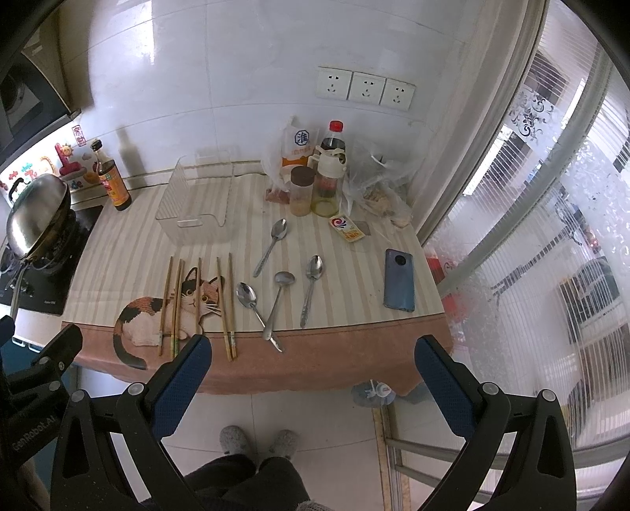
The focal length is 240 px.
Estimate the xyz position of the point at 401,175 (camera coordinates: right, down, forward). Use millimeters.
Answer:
(232, -246, 586)

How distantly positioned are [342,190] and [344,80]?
0.978 ft

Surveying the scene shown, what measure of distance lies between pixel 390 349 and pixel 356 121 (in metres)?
0.593

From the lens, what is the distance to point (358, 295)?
52.5 centimetres

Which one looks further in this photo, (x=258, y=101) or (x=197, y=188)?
(x=197, y=188)

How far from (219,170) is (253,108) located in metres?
0.228

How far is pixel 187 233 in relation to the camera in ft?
1.643

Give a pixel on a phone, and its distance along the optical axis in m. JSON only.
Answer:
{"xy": [399, 280], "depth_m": 0.549}

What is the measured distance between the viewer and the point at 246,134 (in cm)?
58.6

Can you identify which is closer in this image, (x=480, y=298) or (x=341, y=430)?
(x=480, y=298)

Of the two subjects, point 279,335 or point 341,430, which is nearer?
point 279,335

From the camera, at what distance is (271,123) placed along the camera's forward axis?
0.568m

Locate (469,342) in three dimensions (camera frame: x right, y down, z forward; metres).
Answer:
(0.441, 0.217, 0.567)

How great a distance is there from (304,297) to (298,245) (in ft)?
0.453

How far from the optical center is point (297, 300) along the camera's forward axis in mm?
502

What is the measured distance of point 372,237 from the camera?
620 millimetres

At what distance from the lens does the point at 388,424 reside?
103.5 cm

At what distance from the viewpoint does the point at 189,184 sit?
0.655 metres
